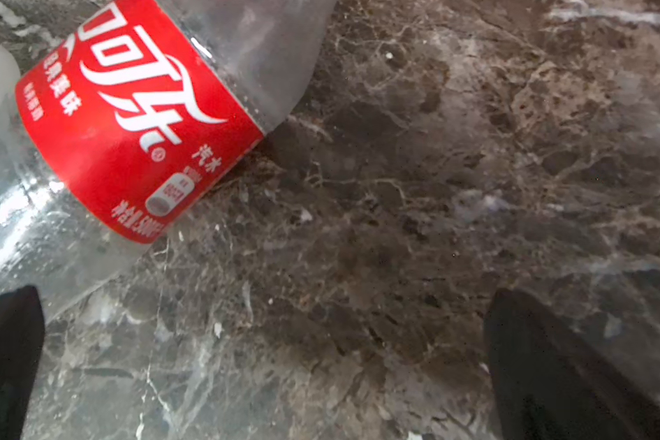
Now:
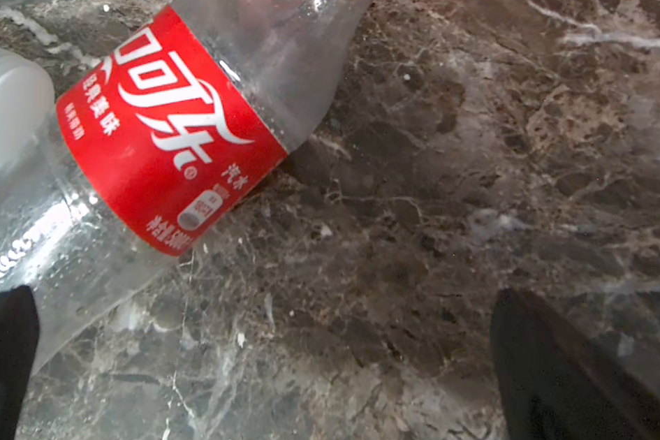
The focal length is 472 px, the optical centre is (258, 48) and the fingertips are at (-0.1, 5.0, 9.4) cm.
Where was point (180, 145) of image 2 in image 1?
[147, 125]
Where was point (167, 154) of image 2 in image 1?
[133, 135]
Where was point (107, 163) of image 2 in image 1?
[68, 145]
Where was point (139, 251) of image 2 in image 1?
[110, 240]
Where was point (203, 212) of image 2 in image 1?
[173, 196]
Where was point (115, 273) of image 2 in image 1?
[84, 263]
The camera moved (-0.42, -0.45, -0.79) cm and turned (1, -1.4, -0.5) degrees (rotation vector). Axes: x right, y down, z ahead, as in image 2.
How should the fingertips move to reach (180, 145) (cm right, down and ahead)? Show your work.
Match in image 1: (147, 125)
Lens distortion: small
Without the rotation = (147, 125) rotated by (-1, 1.4, 0.5) degrees = (158, 132)
Parallax in x = 158 - 180 = -22 px
Pixels from centre = 158 - 258 = -100 px
Depth = (focal length · move right - pixels from centre · move ahead) / parallax = (472 · (-0.42) - (-100) · (-0.79)) / (-22) = (-198.24 - 79) / (-22) = -277.24 / (-22) = 12.6 cm
Right of the camera ≈ -2.1 cm
Down from the camera ≈ 2.4 cm
Offset = (right, down, depth) - fingertips = (-2.1, 2.4, 12.6) - (-0.1, 5.0, 9.4) = (-2.0, -2.6, 3.2) cm
Between the fingers? no
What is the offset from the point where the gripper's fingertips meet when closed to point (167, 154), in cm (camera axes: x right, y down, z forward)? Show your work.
Match in image 1: (133, 135)
Lens distortion: small
Without the rotation = (133, 135) rotated by (-1, 1.4, 0.5) degrees = (144, 142)
Parallax in x = 144 - 167 = -23 px
Pixels from centre = 144 - 258 = -114 px
Depth = (focal length · move right - pixels from centre · move ahead) / parallax = (472 · (-0.42) - (-114) · (-0.79)) / (-23) = (-198.24 - 90.06) / (-23) = -288.3 / (-23) = 12.5 cm
Right of the camera ≈ -2.4 cm
Down from the camera ≈ 2.6 cm
Offset = (right, down, depth) - fingertips = (-2.4, 2.6, 12.5) - (-0.1, 5.0, 9.4) = (-2.3, -2.4, 3.1) cm
Between the fingers? no
